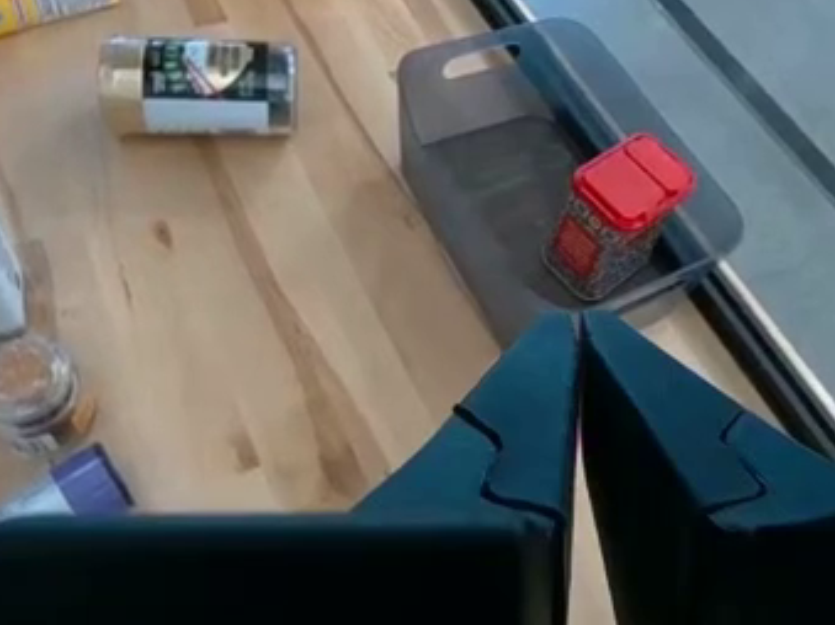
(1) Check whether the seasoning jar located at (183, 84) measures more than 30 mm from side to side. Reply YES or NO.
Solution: YES
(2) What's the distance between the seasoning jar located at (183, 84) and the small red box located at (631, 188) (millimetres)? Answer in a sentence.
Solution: They're about 267 mm apart.
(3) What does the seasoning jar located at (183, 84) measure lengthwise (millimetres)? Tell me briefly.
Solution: Approximately 111 mm.
